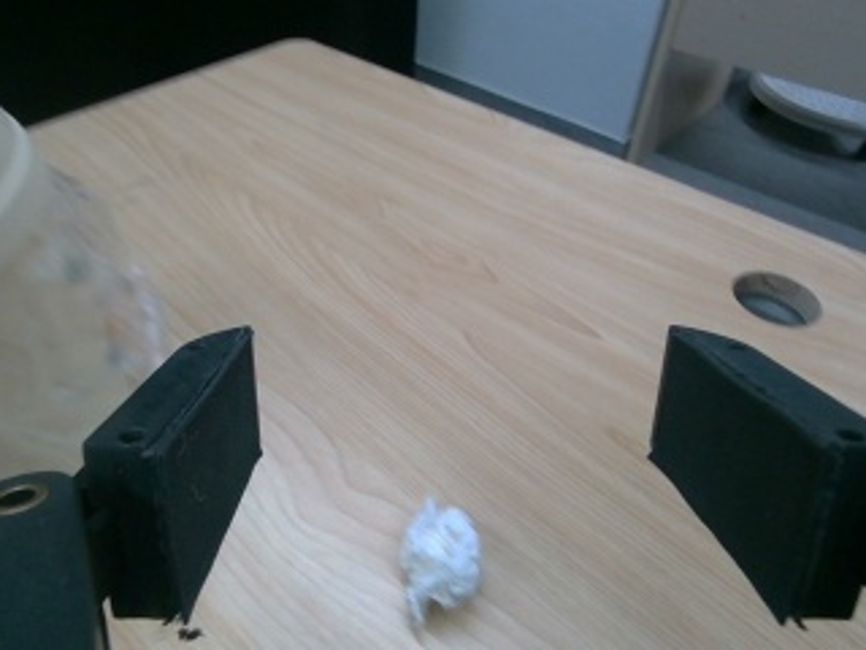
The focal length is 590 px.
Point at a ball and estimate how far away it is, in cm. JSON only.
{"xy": [439, 553], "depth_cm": 21.8}
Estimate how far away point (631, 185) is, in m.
0.444
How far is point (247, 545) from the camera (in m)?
0.247
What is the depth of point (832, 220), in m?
1.420
